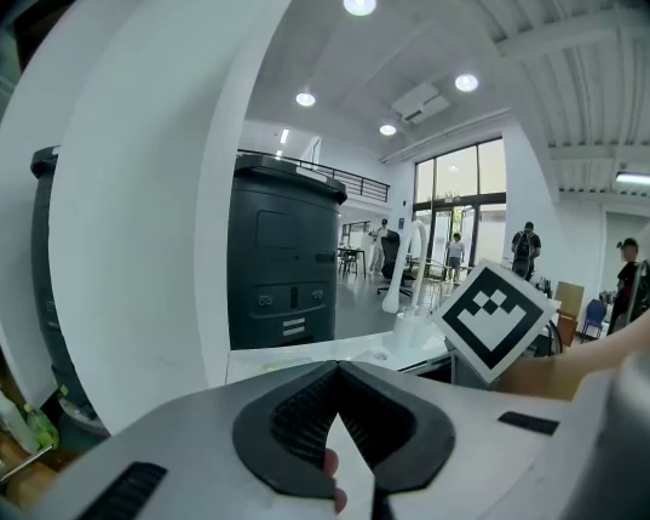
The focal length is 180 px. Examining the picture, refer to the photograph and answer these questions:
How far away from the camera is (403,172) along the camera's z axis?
600.8 cm

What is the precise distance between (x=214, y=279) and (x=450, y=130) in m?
6.26

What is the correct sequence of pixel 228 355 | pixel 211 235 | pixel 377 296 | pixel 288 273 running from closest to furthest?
pixel 211 235 → pixel 228 355 → pixel 288 273 → pixel 377 296

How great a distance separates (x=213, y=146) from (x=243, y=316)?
54.3 cm

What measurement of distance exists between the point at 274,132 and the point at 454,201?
5.85 meters

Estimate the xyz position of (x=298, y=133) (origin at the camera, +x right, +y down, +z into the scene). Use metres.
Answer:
(-0.858, -3.983, 5.169)

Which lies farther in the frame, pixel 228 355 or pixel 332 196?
pixel 332 196

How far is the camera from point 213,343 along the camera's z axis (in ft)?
0.74

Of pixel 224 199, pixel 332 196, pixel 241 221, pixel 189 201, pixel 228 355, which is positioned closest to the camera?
pixel 189 201

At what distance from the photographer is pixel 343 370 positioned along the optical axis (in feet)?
0.29

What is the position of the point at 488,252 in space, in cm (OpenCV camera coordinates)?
(416.9, -25.8, 369.9)

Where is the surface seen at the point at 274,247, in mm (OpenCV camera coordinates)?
(-176, -43, 620)

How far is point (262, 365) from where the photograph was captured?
0.34 meters

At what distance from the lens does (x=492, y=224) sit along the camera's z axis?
3673 mm

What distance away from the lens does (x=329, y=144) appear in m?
5.50

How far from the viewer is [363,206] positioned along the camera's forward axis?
6215 millimetres

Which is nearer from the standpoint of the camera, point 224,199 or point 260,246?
point 224,199

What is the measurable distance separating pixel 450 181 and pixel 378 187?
2.48 m

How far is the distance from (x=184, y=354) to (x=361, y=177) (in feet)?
21.95

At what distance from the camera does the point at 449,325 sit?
0.359 feet

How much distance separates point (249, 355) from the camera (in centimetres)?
36.2

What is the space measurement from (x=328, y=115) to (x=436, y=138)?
10.878ft
